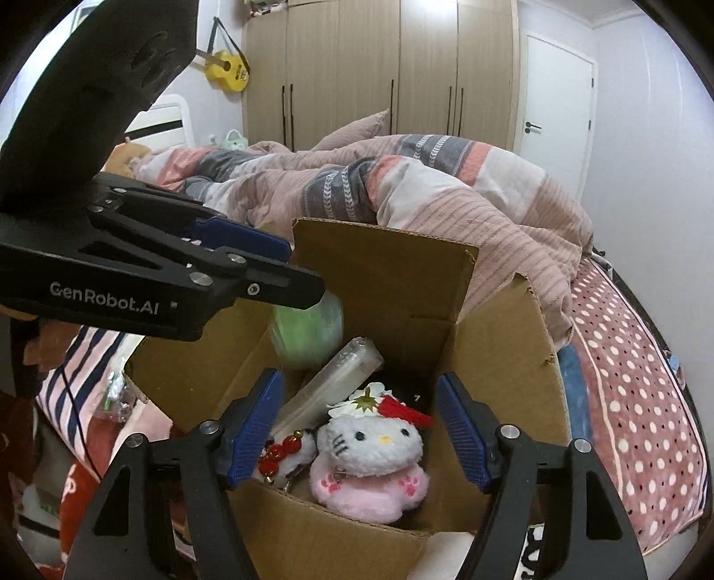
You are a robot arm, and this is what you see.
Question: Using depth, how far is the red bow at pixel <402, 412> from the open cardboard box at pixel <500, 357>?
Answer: 7.0 centimeters

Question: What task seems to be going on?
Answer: Moving small items into or out of a box

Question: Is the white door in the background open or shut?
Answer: The white door is shut.

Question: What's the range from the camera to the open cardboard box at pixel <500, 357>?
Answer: 13.7 centimeters

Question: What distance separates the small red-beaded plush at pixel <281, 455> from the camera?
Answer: 17.5 centimeters

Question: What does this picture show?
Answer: A gripper is positioned over a cardboard box holding a plush toy and other small items, with a bed covered in rumpled bedding and wardrobes behind it.

